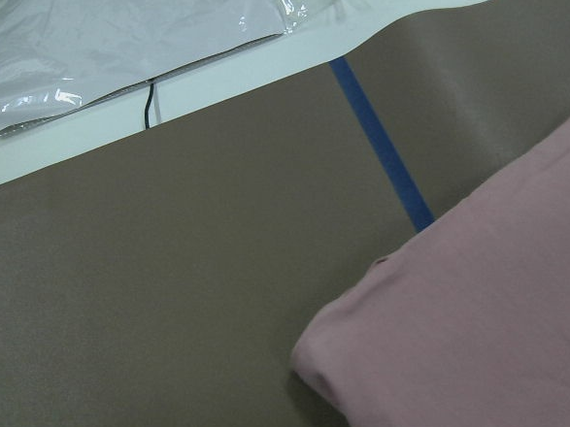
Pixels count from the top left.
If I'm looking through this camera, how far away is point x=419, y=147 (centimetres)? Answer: 24.0
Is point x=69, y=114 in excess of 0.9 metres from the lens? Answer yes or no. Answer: no
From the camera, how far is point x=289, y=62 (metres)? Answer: 0.437
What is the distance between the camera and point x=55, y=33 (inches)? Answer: 20.6
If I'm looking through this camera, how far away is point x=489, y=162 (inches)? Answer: 9.0
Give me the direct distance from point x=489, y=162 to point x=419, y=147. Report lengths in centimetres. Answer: 3.6
